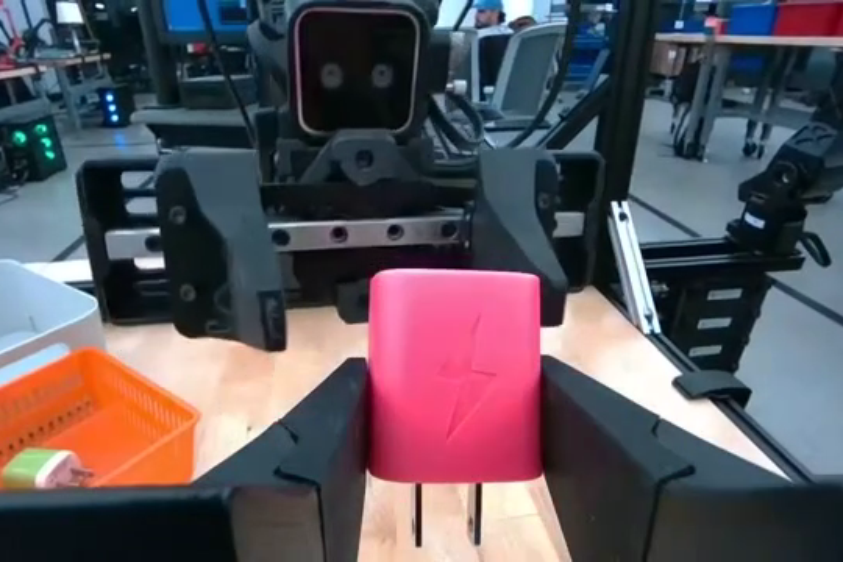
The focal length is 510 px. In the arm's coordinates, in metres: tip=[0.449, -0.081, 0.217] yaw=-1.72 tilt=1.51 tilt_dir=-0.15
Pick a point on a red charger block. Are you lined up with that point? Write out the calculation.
Red charger block: at (453, 319)
Spot straight below the gripper: (447, 374)
Error right in the image ≈ 0.000 m
Error up in the image ≈ -0.009 m (measured in the arm's xy plane; from this camera angle, the point appears above the landing spot)
Image right, in the arm's axes = (cos(yaw), sin(yaw)) = (cos(-1.72), sin(-1.72)) = (-0.149, -0.989)
Image up, in the arm's axes = (-sin(yaw), cos(yaw)) = (0.989, -0.149)
Move = error right · image right + error up · image up = 0.000 · (-0.149, -0.989) + (-0.009) · (0.989, -0.149) = (-0.009, 0.001) m
New position = tip + move = (0.449, -0.081) + (-0.009, 0.001) = (0.440, -0.080) m
Distance to move = √((-0.009)² + 0.001²) = 0.009 m
Lined up (within 0.02 m)? 0.009 < 0.02, so yes
